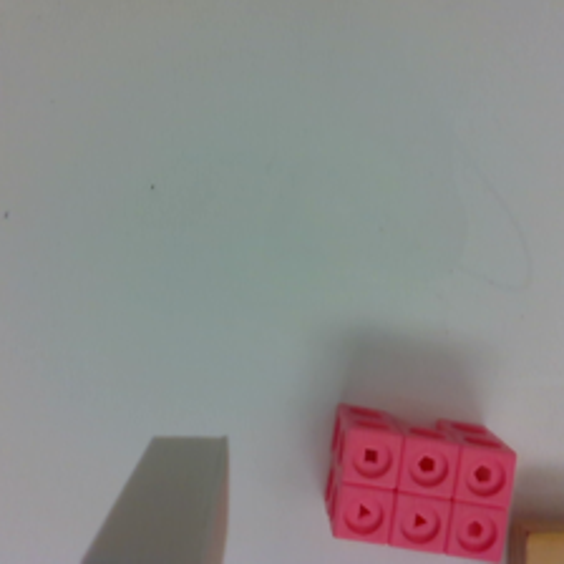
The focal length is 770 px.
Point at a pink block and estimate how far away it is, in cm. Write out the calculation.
Pixel: (419, 530)
Edge pixels: (393, 519), (447, 527)
Size in the image = √((447 − 393)² + (527 − 519)²) = 55 px
Physical size ≈ 1.9 cm
Depth = focal length × physical size ÷ size in the image = 770 × 1.9 ÷ 55 = 26.6 cm
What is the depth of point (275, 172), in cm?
30.3
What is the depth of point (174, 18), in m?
0.302
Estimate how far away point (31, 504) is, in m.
0.306
